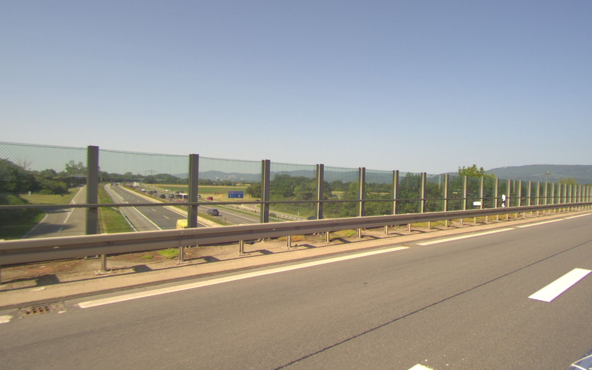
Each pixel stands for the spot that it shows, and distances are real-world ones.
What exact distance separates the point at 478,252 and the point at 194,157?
22.9ft

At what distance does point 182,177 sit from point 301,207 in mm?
3584

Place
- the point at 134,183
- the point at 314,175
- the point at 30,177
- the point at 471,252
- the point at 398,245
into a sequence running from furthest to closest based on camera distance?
the point at 314,175 → the point at 398,245 → the point at 471,252 → the point at 134,183 → the point at 30,177

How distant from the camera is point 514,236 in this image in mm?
11931

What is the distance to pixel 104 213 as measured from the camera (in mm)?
6812

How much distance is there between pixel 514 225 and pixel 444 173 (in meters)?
3.69

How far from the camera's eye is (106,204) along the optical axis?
6.64 metres

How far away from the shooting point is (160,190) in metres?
7.52

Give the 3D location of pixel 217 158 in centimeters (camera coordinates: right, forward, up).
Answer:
(-185, 845, 60)

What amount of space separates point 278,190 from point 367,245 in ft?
8.88

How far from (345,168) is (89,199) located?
7379 mm

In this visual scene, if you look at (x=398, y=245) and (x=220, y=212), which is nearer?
(x=220, y=212)

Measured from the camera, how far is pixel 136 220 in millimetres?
7277

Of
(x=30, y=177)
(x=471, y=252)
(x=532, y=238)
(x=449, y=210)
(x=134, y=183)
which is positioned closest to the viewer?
(x=30, y=177)

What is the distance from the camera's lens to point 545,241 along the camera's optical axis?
35.5 feet

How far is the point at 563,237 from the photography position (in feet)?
39.3

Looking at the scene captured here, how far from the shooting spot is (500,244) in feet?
32.9

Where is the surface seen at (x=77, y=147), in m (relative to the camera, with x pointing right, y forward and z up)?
(-3.96, 6.51, 0.66)

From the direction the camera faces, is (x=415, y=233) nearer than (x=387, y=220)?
No

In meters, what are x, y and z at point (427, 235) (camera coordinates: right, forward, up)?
(4.11, 11.23, -1.53)

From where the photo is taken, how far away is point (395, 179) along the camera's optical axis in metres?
13.3

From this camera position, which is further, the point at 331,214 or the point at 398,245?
the point at 331,214

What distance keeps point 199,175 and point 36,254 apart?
361cm
